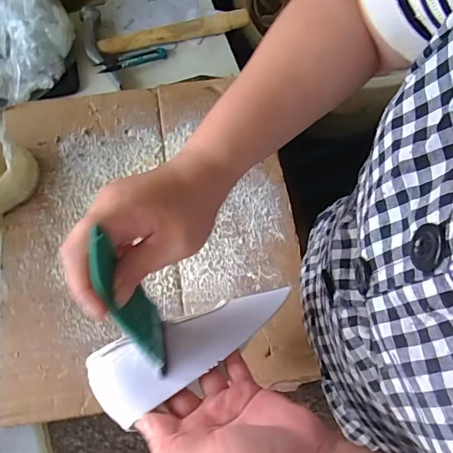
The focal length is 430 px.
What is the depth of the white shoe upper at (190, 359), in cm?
34.9
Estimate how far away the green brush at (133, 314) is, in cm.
29.2
